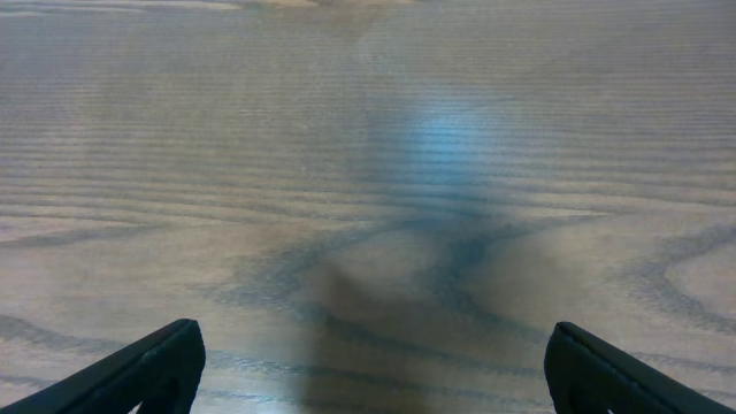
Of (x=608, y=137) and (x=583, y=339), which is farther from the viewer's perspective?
(x=608, y=137)

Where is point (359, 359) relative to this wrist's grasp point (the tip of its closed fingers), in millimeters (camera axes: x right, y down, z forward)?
(-5, 42, 90)

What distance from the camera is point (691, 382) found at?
17.5 cm

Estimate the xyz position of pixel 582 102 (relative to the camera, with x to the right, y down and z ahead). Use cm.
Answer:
(13.8, -6.8, 24.2)

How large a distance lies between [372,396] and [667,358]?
144mm

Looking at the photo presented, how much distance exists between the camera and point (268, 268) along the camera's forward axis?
20.5 centimetres

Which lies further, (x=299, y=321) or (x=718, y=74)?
(x=718, y=74)

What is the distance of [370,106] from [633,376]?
0.692 feet

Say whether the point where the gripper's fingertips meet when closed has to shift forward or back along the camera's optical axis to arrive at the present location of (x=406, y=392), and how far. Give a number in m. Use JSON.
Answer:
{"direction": "forward", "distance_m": 0.083}

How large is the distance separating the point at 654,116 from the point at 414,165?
0.16 meters

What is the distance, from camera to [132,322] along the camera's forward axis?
0.20 meters

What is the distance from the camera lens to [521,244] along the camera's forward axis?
0.20 metres

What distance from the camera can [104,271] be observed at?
208mm

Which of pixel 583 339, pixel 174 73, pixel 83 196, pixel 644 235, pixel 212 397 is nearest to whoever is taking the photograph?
pixel 583 339

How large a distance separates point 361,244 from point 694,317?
0.568 feet

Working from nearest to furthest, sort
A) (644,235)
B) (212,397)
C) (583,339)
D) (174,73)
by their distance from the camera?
(583,339), (212,397), (644,235), (174,73)

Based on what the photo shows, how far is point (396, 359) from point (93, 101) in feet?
0.87

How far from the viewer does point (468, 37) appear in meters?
0.27

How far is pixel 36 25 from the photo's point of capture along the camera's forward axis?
0.29 meters

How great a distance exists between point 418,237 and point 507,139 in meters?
0.09

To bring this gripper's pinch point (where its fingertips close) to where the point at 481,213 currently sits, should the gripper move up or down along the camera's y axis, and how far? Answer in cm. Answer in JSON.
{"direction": "up", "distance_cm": 3.0}

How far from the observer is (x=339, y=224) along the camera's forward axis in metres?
0.21

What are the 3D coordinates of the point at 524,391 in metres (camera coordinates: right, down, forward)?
(0.073, 0.087, 0.176)

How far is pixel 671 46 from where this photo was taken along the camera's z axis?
259 mm

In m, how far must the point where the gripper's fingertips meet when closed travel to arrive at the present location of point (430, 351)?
0.10

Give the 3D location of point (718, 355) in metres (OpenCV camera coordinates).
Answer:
(0.167, 0.072, 0.179)

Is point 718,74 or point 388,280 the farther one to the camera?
point 718,74
